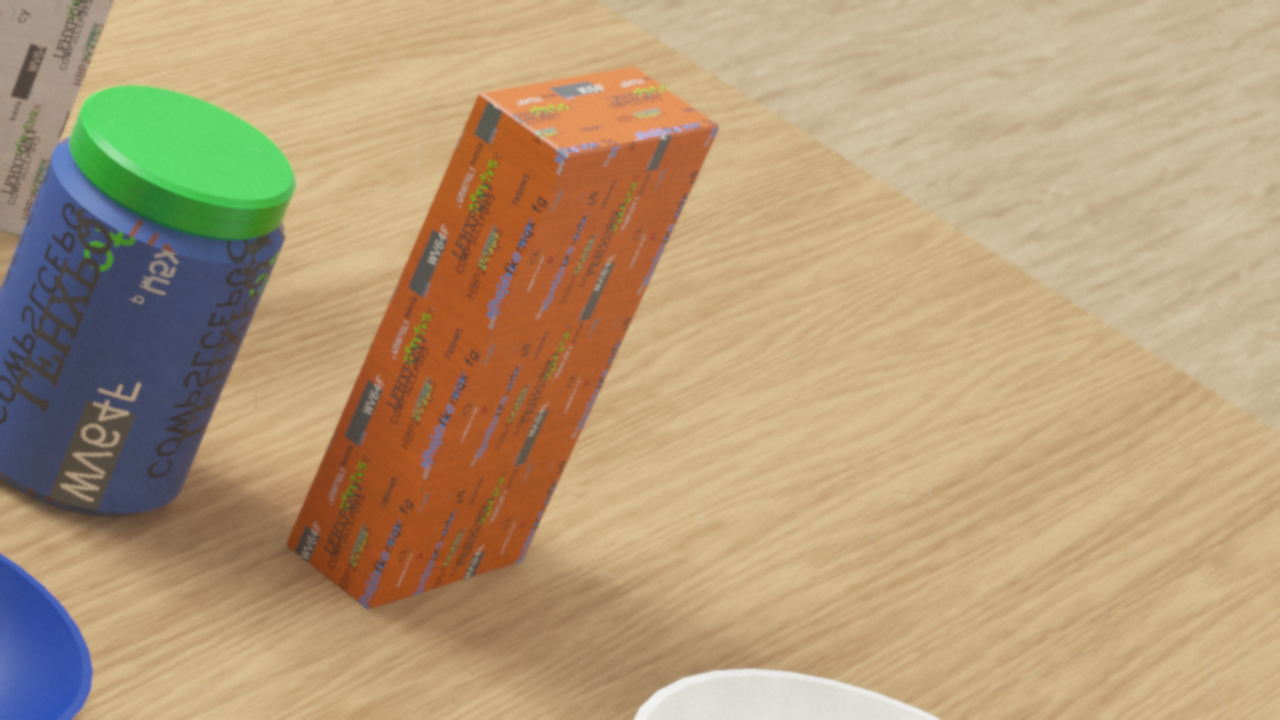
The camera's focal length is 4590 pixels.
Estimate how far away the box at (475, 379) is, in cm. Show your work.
Real size ~ 19.0 cm
Opposite edges: (372, 608), (617, 69)
Size in pixels = sqrt((617 - 372)**2 + (608 - 69)**2) = 592 px
Depth = focal length * real size / size in pixels = 4590 * 19.0 / 592 = 147.3 cm
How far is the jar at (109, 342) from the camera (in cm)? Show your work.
Real size ~ 13.7 cm
Opposite edges: (46, 503), (206, 101)
Size in pixels = sqrt((206 - 46)**2 + (503 - 101)**2) = 433 px
Depth = focal length * real size / size in pixels = 4590 * 13.7 / 433 = 145.2 cm
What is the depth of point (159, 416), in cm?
143.7
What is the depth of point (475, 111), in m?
1.418
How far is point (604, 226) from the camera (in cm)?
144.7
